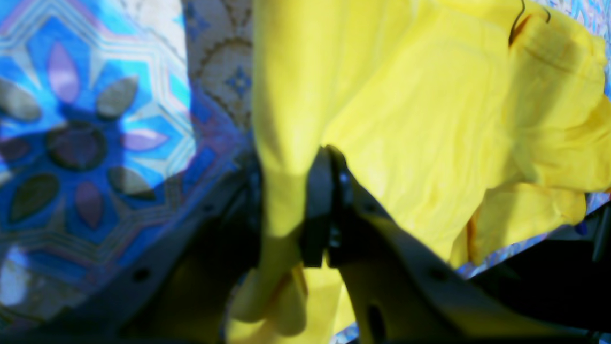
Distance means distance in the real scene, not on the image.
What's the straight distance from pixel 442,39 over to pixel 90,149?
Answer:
18.5 centimetres
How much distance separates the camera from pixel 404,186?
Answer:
17.8 centimetres
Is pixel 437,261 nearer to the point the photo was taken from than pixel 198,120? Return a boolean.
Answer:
true
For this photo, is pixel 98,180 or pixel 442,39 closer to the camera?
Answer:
pixel 98,180
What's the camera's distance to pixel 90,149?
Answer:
10.3 centimetres
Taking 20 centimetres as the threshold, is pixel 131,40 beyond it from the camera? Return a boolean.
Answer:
false
